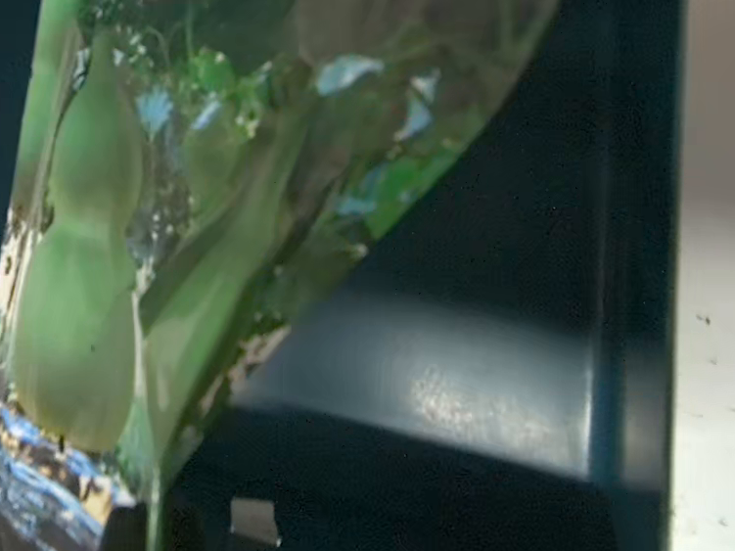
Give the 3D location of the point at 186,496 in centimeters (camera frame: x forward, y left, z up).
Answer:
(27.4, 7.4, -8.4)

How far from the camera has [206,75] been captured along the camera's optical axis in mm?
102

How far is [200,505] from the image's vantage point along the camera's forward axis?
26.8 cm

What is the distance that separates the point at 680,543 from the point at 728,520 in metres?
0.017

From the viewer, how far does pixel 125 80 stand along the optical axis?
4.10 inches

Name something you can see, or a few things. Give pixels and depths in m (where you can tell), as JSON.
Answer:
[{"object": "green seed bag", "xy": [221, 149], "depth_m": 0.101}, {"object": "pulled-out drawer", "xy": [474, 345]}]

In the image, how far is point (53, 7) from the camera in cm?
10.9

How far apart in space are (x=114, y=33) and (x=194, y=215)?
35mm

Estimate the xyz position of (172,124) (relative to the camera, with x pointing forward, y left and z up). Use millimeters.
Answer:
(102, 31, 22)

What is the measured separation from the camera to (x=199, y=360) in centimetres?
9.7

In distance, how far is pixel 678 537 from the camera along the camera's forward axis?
29.7 cm

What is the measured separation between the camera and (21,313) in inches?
4.34

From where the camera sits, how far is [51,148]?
108 millimetres
